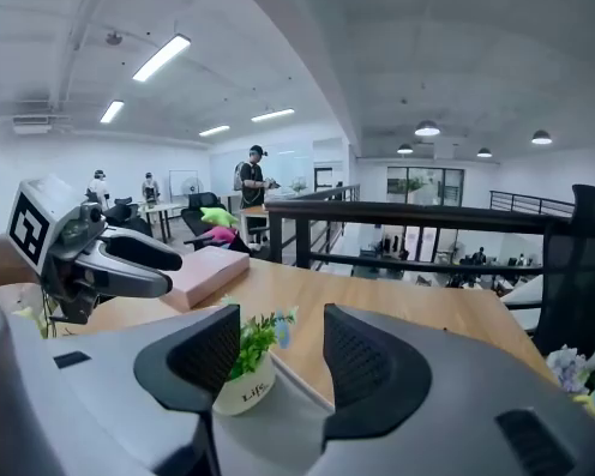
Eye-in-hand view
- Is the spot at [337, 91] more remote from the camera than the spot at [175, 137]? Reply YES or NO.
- NO
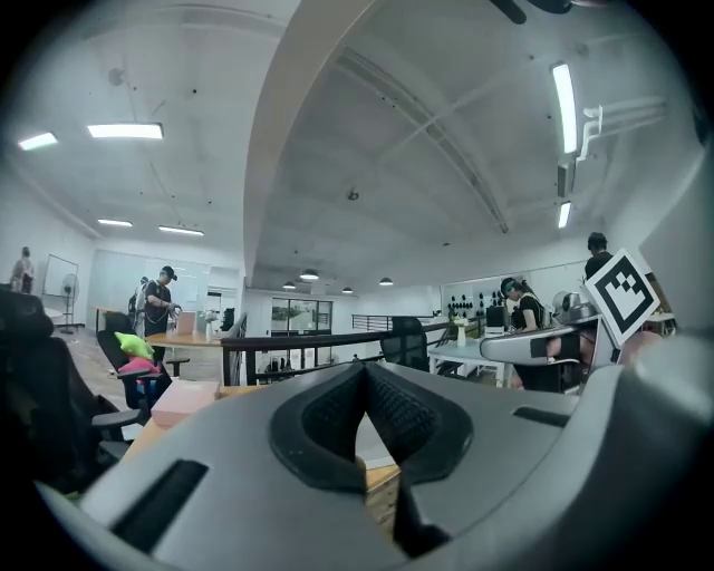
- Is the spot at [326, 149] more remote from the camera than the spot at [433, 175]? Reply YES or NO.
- NO
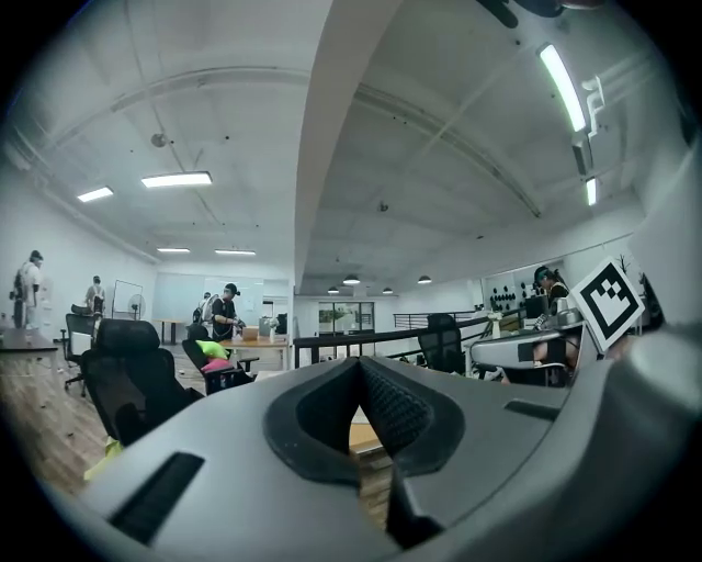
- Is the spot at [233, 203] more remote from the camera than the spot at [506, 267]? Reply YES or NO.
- NO
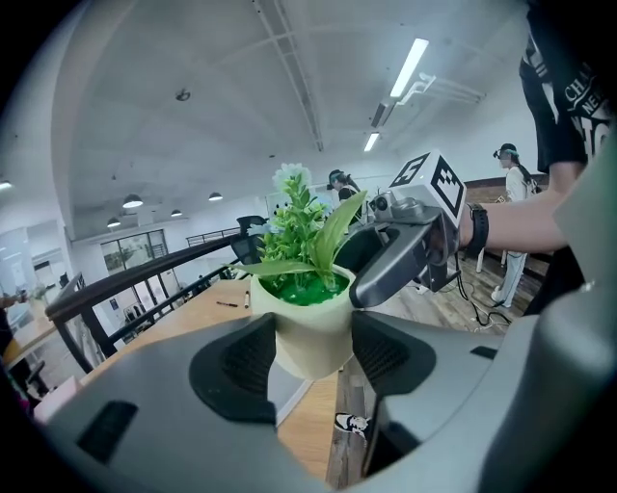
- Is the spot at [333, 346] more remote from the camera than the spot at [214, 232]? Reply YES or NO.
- NO
